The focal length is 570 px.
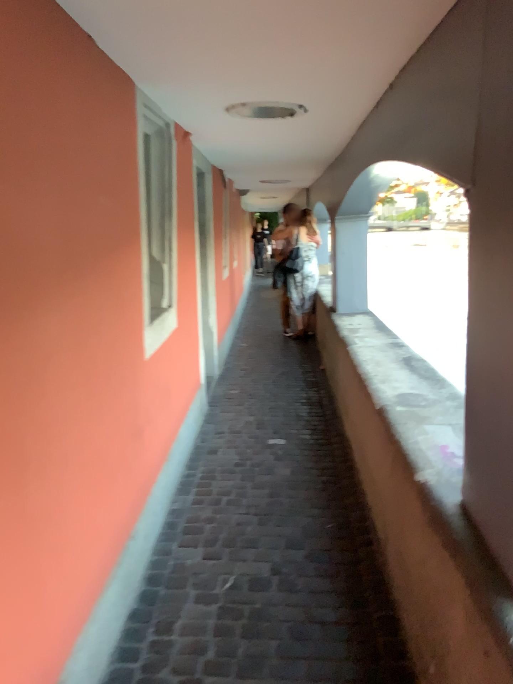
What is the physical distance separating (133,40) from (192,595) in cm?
194

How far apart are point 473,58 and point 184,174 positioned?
2.38 meters

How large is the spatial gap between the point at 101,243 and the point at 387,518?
62.9 inches

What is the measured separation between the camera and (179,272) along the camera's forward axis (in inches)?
137

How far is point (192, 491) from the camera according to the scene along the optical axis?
300 cm

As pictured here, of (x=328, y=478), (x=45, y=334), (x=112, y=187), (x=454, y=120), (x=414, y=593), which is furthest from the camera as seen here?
(x=328, y=478)

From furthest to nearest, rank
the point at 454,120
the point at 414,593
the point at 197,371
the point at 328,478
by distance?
the point at 197,371, the point at 328,478, the point at 414,593, the point at 454,120

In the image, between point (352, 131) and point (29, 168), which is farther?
point (352, 131)

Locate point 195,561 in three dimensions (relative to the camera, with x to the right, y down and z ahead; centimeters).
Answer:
(-25, 95, 237)

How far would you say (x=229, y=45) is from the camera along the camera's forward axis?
1.83 metres

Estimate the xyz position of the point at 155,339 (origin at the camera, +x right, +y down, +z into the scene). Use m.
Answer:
(-0.50, 0.02, 2.80)

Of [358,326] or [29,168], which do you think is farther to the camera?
[358,326]

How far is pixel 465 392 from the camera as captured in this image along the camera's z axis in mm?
1540

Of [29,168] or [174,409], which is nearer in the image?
[29,168]

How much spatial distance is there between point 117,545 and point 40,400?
0.84m

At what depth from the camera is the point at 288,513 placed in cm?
276

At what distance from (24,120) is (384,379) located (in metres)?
2.07

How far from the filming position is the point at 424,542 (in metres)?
1.66

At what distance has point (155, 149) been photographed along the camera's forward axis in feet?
9.06

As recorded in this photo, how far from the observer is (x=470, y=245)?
4.72 feet

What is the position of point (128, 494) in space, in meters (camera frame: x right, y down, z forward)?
(-0.49, 0.61, 2.17)

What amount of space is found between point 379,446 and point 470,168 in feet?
4.66

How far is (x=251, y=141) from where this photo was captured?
3.77 m
